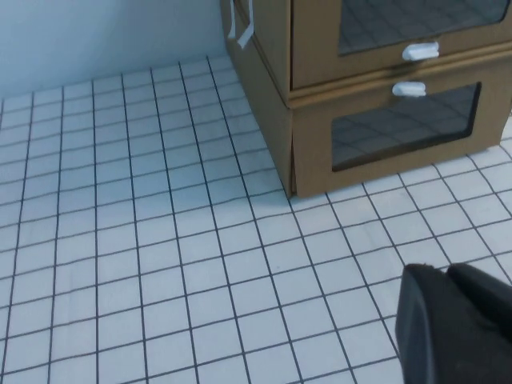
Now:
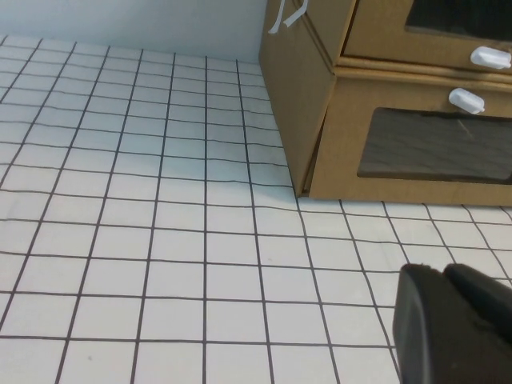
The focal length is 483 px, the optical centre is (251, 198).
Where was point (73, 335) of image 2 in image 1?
[149, 374]
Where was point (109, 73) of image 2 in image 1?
[101, 113]
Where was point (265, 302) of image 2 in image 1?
[281, 306]
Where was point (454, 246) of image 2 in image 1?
[425, 208]
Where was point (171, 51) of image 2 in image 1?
[147, 67]
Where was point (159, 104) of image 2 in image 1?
[153, 135]
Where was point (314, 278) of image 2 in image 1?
[315, 274]
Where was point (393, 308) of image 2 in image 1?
[381, 283]
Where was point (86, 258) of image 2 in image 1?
[140, 307]
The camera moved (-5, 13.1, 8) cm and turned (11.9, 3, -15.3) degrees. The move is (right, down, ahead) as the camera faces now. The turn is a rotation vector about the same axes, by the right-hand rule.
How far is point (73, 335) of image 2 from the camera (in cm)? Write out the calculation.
Match in image 1: (149, 374)
Lens distortion: small
With the camera's turn undone = (149, 374) rotated by (-11.9, -3, 15.3) degrees = (48, 459)
Disparity in y = 459 - 335 = 124 px
Pixels from centre = 459 - 198 = 261 px
Depth = (focal length × move down - pixels from centre × move ahead) / disparity = (483 × 13.1 - 261 × 8) / 124 = (6327.3 - 2088) / 124 = 4239.3 / 124 = 34.2 cm
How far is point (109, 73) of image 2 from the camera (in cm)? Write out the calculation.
Match in image 1: (101, 113)
Lens distortion: small
With the camera's turn undone = (101, 113) rotated by (-11.9, -3, 15.3) degrees = (91, 173)
Disparity in y = 173 - 73 = 100 px
Pixels from centre = 173 - 198 = -25 px
Depth = (focal length × move down - pixels from centre × move ahead) / disparity = (483 × 13.1 - (-25) × 8) / 100 = (6327.3 - (-200)) / 100 = 6527.3 / 100 = 65.3 cm
